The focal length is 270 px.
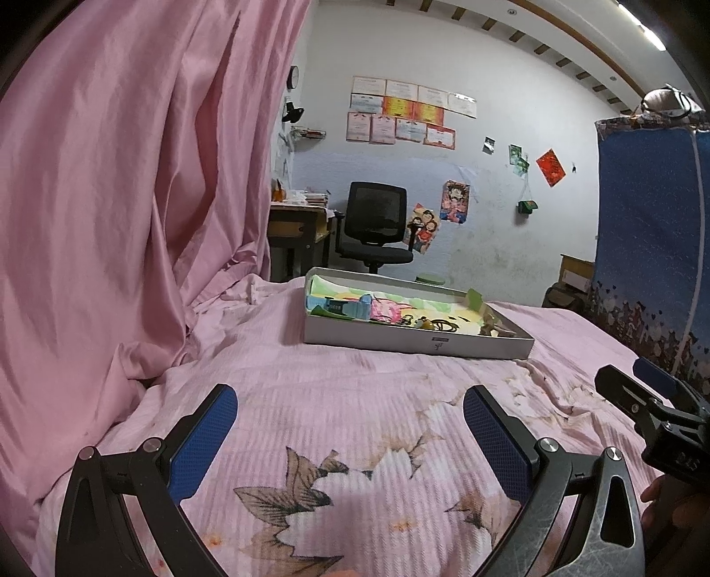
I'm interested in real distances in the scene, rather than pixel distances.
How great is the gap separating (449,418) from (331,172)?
87.96 inches

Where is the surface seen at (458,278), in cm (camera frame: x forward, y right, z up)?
(232.3, 96.6, 27.4)

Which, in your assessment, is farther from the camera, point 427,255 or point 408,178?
point 427,255

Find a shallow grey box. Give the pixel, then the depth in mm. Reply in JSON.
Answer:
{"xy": [412, 344], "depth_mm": 318}

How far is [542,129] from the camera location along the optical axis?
1.808 meters

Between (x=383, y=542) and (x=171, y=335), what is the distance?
15.28 inches

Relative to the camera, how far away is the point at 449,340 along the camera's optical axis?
1.059 feet

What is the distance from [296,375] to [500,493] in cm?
18.3

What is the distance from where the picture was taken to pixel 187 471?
0.202ft

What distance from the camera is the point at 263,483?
122 mm

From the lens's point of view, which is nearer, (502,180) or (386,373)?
(386,373)

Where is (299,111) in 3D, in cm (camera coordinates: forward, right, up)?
(144.2, -34.3, 131.3)

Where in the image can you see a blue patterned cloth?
(652,248)

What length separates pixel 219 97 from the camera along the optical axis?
39.1 cm

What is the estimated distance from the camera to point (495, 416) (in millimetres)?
81

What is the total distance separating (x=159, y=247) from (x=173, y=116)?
9.31 inches

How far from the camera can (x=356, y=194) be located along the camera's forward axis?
1.952 meters

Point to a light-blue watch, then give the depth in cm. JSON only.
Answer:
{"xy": [350, 306], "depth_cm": 34.9}

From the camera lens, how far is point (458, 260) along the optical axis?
2.272m

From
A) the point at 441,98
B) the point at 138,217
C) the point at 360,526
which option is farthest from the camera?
the point at 441,98
